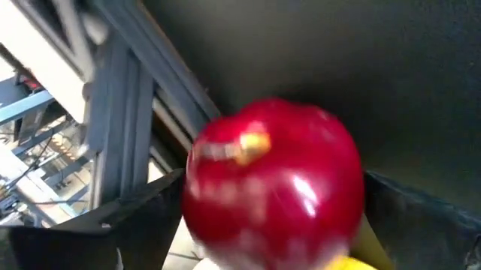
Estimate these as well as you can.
Query: What's the camera depth reading for the dark red apple? Give it in centimeters. Round it. Number only.
Result: 7
